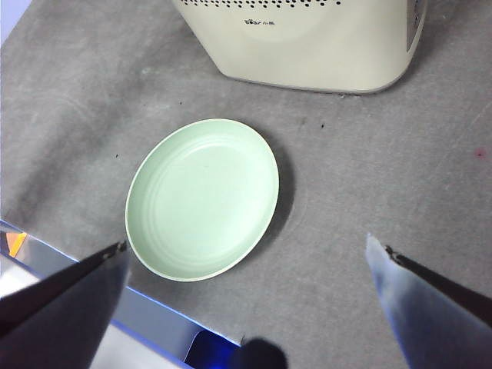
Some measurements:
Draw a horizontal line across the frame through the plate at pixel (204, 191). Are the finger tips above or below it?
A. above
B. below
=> B
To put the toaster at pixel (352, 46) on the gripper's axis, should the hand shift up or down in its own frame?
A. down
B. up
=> B
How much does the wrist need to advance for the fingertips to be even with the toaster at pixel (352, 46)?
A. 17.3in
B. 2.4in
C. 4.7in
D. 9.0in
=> D
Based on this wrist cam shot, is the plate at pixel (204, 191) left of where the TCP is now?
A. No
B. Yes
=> B
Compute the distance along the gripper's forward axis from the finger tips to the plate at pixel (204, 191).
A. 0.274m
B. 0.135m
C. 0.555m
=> A
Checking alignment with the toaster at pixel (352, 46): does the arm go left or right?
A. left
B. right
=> B
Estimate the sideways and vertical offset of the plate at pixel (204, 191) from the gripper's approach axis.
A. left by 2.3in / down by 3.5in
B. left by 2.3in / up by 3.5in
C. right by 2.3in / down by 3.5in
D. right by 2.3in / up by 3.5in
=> A
